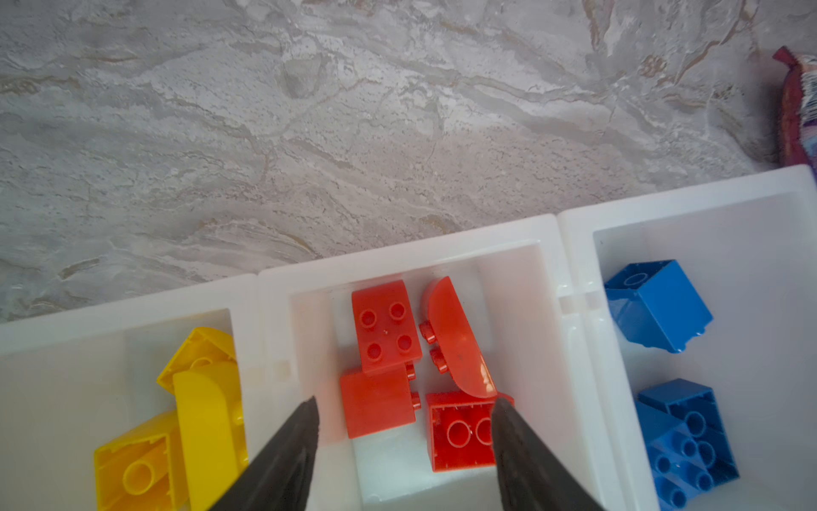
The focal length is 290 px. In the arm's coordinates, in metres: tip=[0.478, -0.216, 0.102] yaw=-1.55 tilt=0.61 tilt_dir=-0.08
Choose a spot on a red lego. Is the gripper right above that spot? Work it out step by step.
Red lego: at (444, 328)
Spot straight below the gripper: (394, 371)
Gap right in the image ≈ 0.026 m
Gap up in the image ≈ 0.020 m
Image right, in the arm's axes = (cos(yaw), sin(yaw)) = (cos(-1.55), sin(-1.55)) = (0.021, -1.000)
Image up, in the arm's axes = (-sin(yaw), cos(yaw)) = (1.000, 0.021)
Move = gap right × image right + gap up × image up = 0.026 × (0.021, -1.000) + 0.020 × (1.000, 0.021) = (0.021, -0.026) m
Target = tip + move = (0.478, -0.216) + (0.021, -0.026) = (0.499, -0.242) m
Length of the move = √(0.021² + (-0.026)²) = 0.033 m
Lined up (within 0.02 m)? 0.033 ≥ 0.02, so no
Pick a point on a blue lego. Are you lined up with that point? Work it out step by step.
Blue lego: at (659, 311)
Spot straight below the gripper: (394, 371)
Gap right in the image ≈ 0.149 m
Gap up in the image ≈ 0.028 m
Image right, in the arm's axes = (cos(yaw), sin(yaw)) = (cos(-1.55), sin(-1.55)) = (0.021, -1.000)
Image up, in the arm's axes = (-sin(yaw), cos(yaw)) = (1.000, 0.021)
Move = gap right × image right + gap up × image up = 0.149 × (0.021, -1.000) + 0.028 × (1.000, 0.021) = (0.031, -0.148) m
Target = tip + move = (0.478, -0.216) + (0.031, -0.148) = (0.509, -0.364) m
Length of the move = √(0.031² + (-0.148)²) = 0.151 m
Lined up (within 0.02 m)? 0.151 ≥ 0.02, so no
